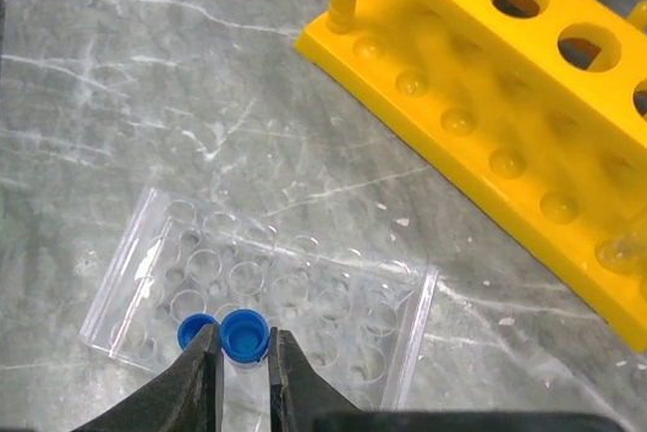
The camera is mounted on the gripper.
<question>Is the horizontal gap from the yellow tube rack at (525, 134) to the left edge bigger than half the image width?</question>
<answer>yes</answer>
<question>If I pad the canvas so the yellow tube rack at (525, 134) ends up centred, which side needs no padding, right or left?</question>
<answer>left</answer>
